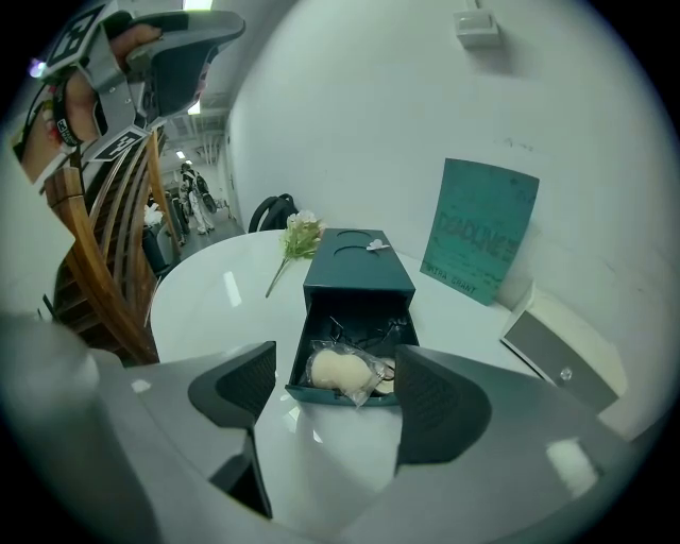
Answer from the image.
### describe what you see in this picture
a fisheye view past gripper jaws shows a white table against a white wall, with a dark teal box whose drawer is open, some flowers, a teal book and a white box with a grey front, while another hand-held gripper and a wooden staircase are off to the left.

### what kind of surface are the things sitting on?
a shiny white table

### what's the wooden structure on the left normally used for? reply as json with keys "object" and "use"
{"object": "staircase", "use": "walking up and down between floors"}

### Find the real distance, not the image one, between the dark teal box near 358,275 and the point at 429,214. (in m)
It's about 0.265 metres.

